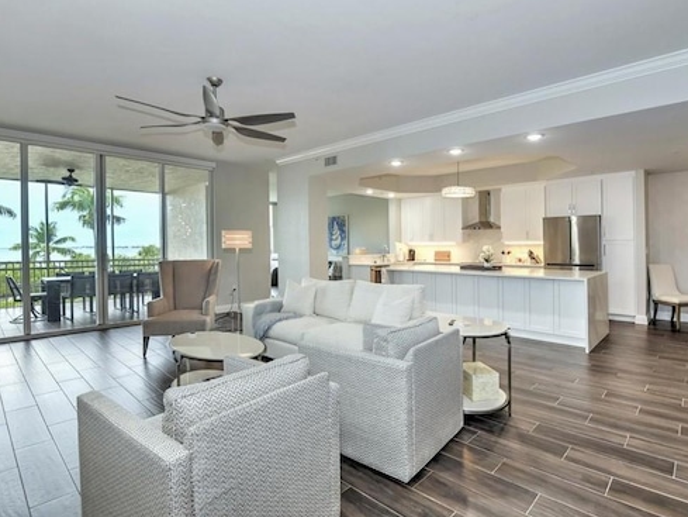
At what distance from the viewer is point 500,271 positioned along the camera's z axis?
18.5ft

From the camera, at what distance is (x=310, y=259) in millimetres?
6627

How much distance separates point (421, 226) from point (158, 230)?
18.5 ft

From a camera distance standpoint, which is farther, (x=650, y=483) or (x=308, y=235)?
(x=308, y=235)

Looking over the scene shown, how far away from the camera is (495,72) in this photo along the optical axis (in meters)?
3.48

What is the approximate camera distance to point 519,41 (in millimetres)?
2945

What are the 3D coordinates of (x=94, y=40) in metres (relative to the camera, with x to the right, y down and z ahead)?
(-1.89, -1.67, 3.05)

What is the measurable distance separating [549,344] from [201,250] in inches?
238

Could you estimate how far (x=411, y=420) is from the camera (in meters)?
2.19

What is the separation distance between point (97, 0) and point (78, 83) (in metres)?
1.67

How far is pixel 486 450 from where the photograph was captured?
256 centimetres

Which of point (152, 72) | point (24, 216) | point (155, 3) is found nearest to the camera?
point (155, 3)

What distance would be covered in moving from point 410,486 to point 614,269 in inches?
228

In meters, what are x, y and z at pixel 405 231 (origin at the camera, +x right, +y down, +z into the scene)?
(1.57, -0.68, 9.78)

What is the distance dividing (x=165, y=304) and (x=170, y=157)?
304 centimetres

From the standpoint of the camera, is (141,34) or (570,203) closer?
(141,34)

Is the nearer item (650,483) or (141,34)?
(650,483)

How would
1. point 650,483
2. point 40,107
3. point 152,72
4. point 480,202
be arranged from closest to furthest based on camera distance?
point 650,483 < point 152,72 < point 40,107 < point 480,202

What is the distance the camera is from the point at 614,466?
2.31 m

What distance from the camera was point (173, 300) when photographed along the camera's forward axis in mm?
5462

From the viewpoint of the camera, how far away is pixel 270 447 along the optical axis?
5.18 ft

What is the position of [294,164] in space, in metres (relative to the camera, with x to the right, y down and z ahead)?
(-0.84, -1.65, 6.85)

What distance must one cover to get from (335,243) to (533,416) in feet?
29.5
